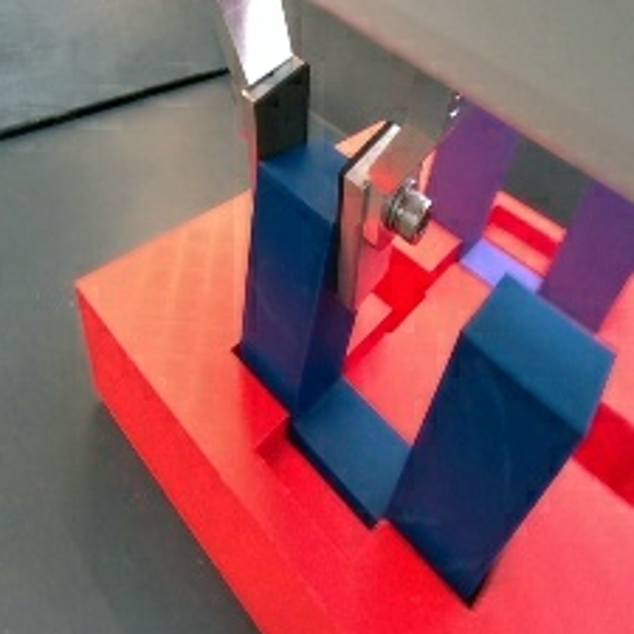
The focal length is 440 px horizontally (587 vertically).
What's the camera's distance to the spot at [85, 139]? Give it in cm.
34.6 cm
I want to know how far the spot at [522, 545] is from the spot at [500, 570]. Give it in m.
0.012 m
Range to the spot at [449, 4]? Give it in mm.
71 mm
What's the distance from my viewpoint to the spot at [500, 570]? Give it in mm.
134 mm
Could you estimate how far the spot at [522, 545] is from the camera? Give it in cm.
14.0 cm
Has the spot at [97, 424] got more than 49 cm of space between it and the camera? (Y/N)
N
